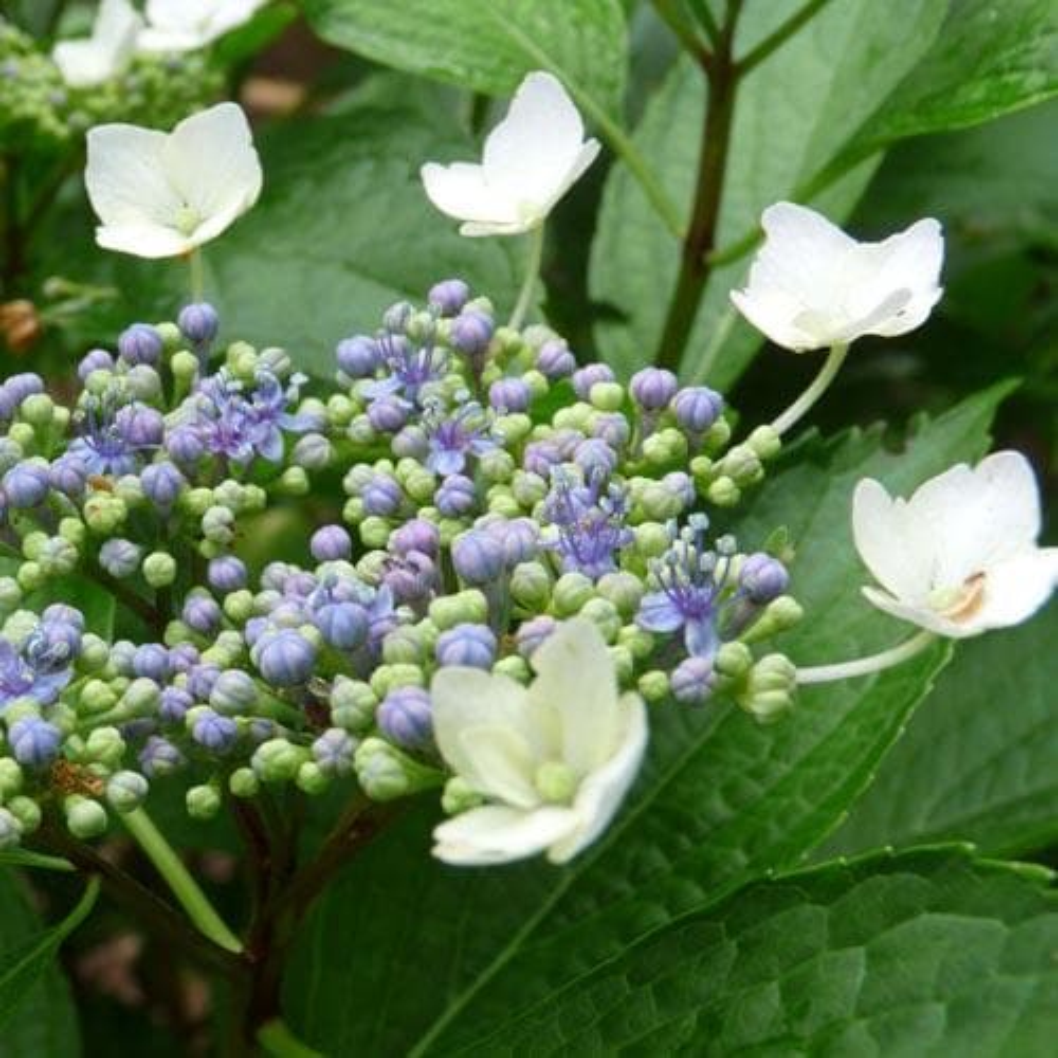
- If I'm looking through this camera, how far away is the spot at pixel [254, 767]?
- 0.355 m
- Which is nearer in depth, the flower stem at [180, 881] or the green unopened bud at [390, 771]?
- The green unopened bud
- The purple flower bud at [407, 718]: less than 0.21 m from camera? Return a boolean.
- False
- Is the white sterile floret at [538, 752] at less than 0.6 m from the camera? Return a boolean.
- True
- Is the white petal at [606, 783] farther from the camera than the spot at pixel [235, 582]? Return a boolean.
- False
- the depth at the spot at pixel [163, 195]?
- 0.416 m
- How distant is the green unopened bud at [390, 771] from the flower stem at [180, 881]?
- 0.063 m
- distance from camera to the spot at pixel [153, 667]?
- 0.360 m
